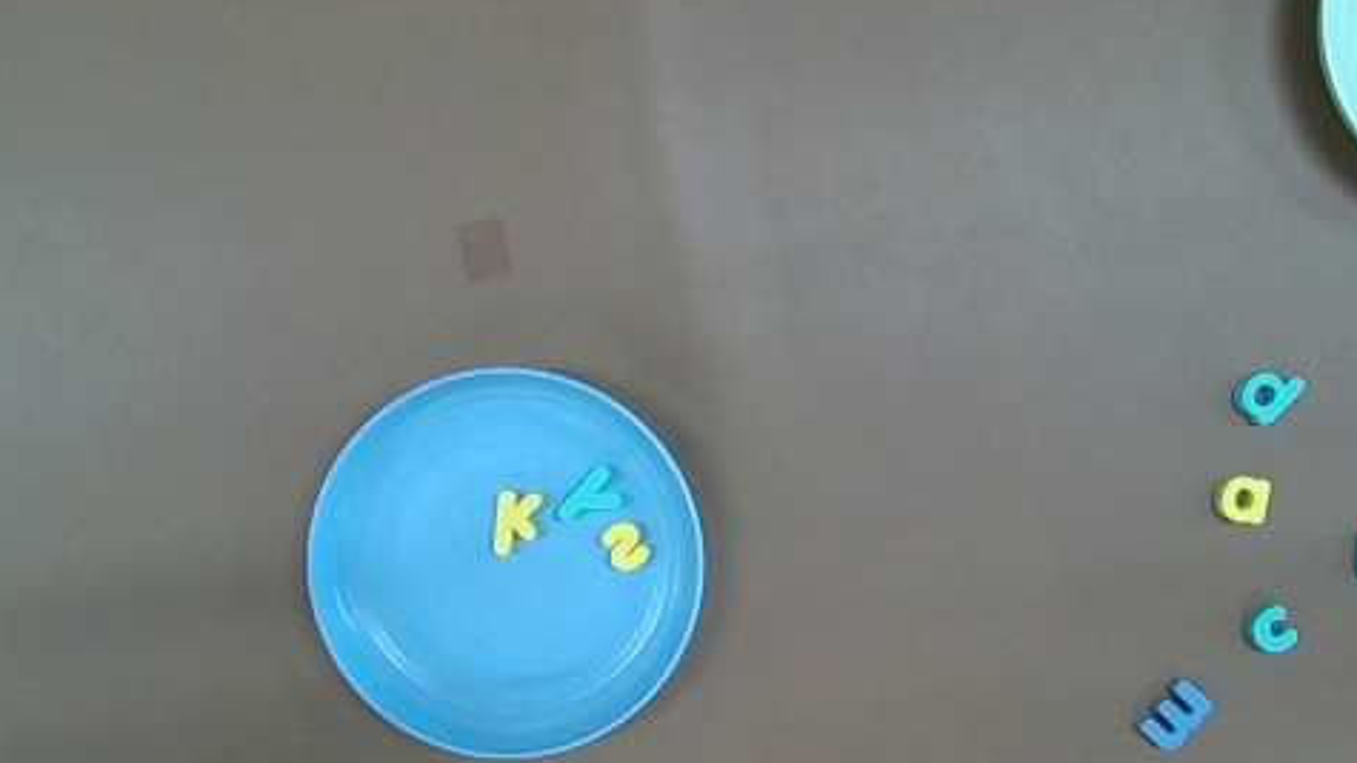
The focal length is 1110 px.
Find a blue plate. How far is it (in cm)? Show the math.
Position in the image: (521, 652)
Endpoints: (309, 562), (704, 562)
Apparent size = 704 − 309 = 395 px
Physical size ≈ 19.7 cm
Depth = focal length × physical size ÷ apparent size = 1110 × 19.7 ÷ 395 = 55.4 cm
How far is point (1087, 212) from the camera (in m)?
0.574
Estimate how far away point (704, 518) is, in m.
0.579
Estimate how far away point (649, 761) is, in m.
0.587
